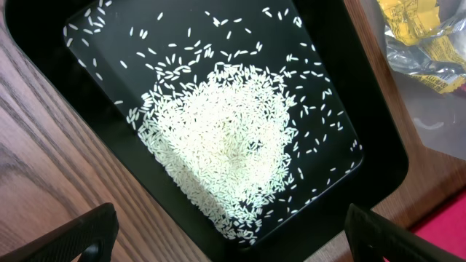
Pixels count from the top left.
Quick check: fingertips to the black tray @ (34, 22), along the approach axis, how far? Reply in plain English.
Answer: The remaining forward travel before the fingers are even with the black tray @ (34, 22) is 3.4 inches.
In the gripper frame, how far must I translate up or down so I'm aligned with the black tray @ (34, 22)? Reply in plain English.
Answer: The gripper's vertical error to the black tray @ (34, 22), expressed in its own frame, is 2.7 inches up.
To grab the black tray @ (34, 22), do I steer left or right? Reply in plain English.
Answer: Horizontally, the black tray @ (34, 22) is offset from the gripper to the left.
